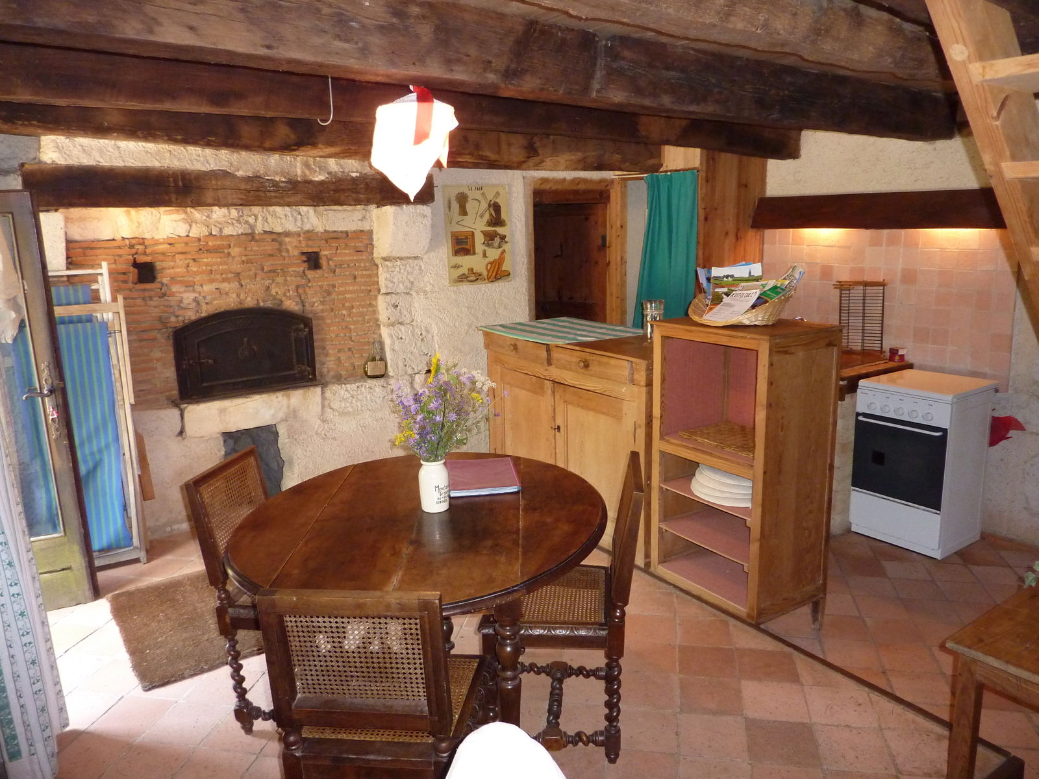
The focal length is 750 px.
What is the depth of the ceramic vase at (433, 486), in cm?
223.6
